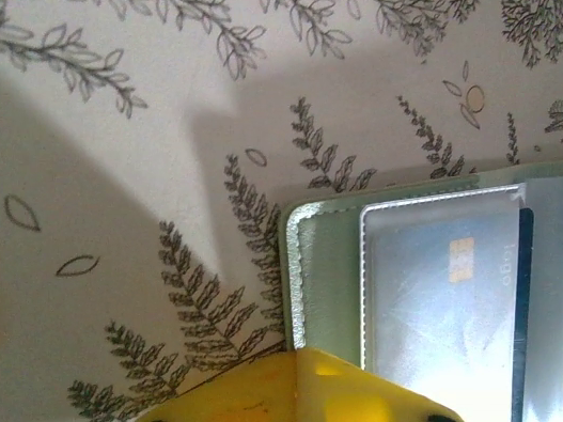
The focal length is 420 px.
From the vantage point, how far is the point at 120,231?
0.076m

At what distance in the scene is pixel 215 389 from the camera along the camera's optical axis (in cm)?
7.4

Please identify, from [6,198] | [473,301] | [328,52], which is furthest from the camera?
[473,301]

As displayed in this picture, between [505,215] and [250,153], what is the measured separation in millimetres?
81

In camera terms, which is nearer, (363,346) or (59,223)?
(59,223)

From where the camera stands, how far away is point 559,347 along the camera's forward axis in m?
0.142

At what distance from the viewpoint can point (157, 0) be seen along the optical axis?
7.4 cm

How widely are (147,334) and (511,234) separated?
105mm

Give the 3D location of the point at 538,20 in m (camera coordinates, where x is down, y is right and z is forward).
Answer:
(-0.057, 0.077, 0.123)

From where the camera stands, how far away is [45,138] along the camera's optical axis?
0.068 meters

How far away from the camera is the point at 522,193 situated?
124 mm

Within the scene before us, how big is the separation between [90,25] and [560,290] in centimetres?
15.5

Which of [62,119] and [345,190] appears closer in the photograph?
[62,119]

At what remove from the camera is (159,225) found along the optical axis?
0.079 metres

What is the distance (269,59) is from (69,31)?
3.6 centimetres

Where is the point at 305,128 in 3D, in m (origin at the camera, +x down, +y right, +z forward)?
(-0.018, 0.005, 0.091)

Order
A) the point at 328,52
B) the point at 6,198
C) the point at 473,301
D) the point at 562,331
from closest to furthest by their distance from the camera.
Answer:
the point at 6,198 < the point at 328,52 < the point at 473,301 < the point at 562,331

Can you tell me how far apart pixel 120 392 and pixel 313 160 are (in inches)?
2.40

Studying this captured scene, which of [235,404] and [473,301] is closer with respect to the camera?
[235,404]

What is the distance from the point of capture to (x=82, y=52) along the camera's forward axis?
2.74 inches

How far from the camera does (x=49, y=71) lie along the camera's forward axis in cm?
6.8

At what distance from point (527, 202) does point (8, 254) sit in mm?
133

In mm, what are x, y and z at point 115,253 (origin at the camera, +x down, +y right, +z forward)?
(8, -30, 76)
